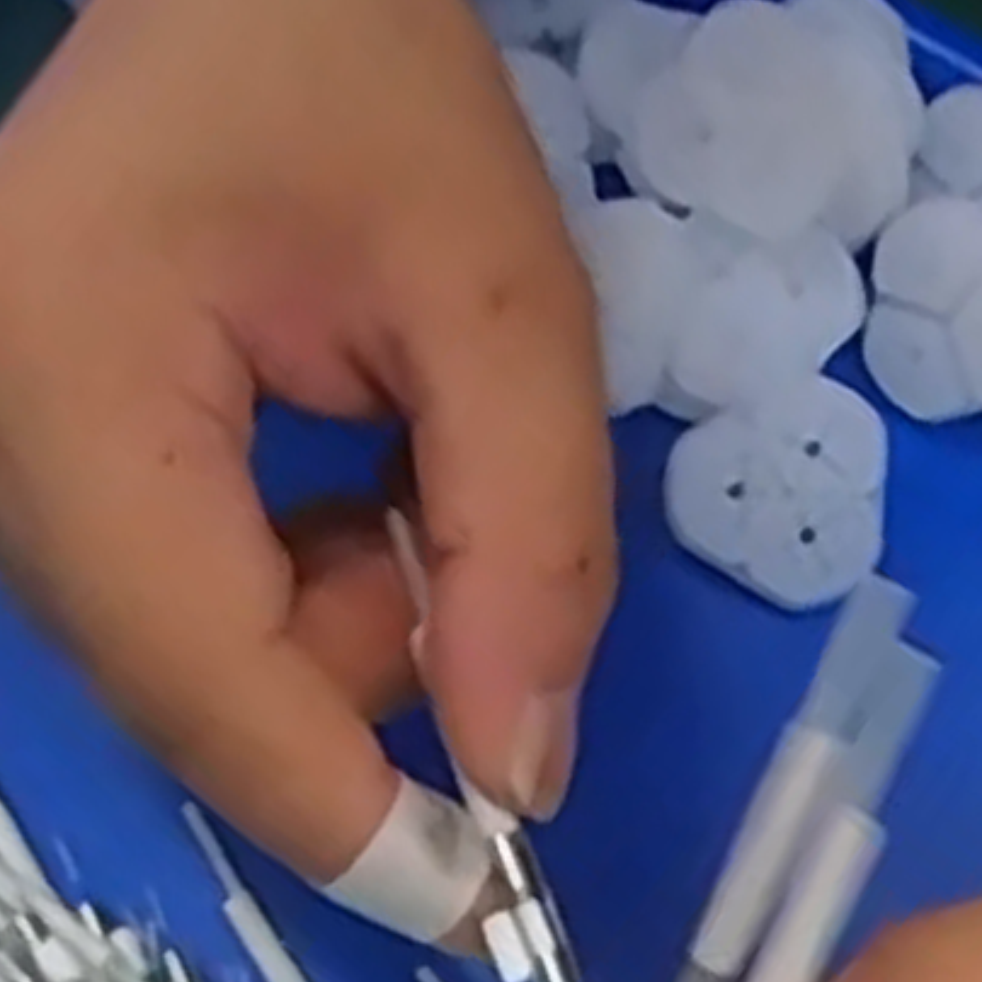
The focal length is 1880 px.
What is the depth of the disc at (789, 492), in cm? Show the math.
Opposite edges: (797, 376), (797, 612)
Real size ≈ 4.0 cm
Apparent size = 612 − 376 = 236 px
Depth = focal length × real size / apparent size = 1880 × 4.0 / 236 = 31.9 cm
